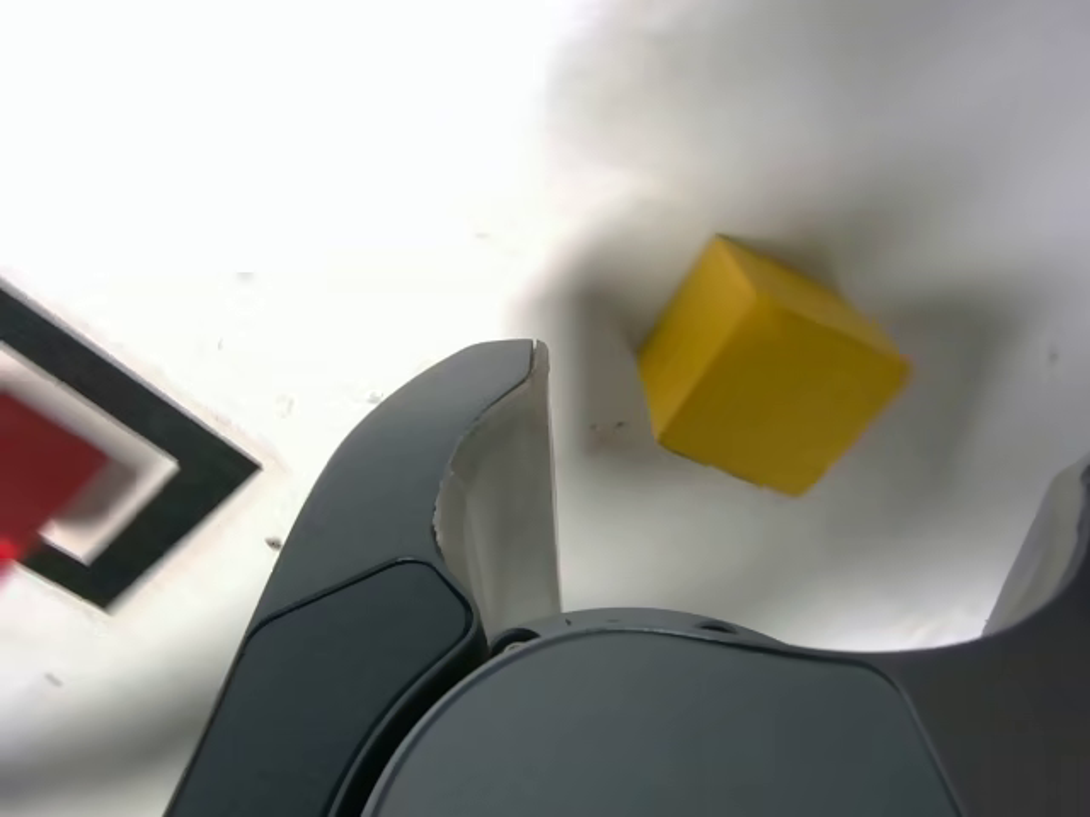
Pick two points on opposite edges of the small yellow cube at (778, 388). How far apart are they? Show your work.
Real span ≈ 5.5 cm
Endpoints: (661, 315), (858, 438)
Span in pixels = √((858 - 661)² + (438 - 315)²) = 232 px
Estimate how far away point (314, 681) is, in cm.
6.4
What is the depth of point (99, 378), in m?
0.185
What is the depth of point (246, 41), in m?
0.141
